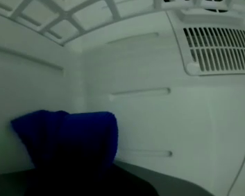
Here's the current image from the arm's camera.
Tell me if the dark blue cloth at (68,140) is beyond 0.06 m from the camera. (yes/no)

yes

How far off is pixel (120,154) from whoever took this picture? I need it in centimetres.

around 10.1 cm

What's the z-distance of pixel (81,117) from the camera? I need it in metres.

around 0.088 m

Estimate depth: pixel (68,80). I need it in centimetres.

around 10.6 cm

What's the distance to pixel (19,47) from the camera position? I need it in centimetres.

around 5.3 cm

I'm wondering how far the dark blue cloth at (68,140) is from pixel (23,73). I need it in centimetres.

around 6.9 cm

